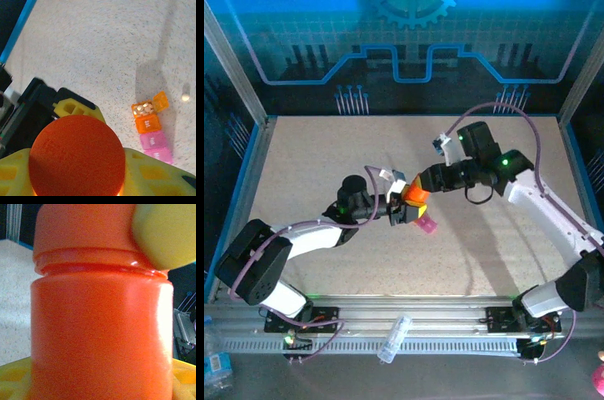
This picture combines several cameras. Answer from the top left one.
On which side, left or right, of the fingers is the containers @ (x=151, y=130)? The containers @ (x=151, y=130) is positioned to the gripper's right.
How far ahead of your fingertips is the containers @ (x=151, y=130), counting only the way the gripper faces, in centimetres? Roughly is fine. The along-axis distance from the fingertips to the containers @ (x=151, y=130) works out to 16 centimetres.
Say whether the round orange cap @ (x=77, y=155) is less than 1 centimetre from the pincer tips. nope
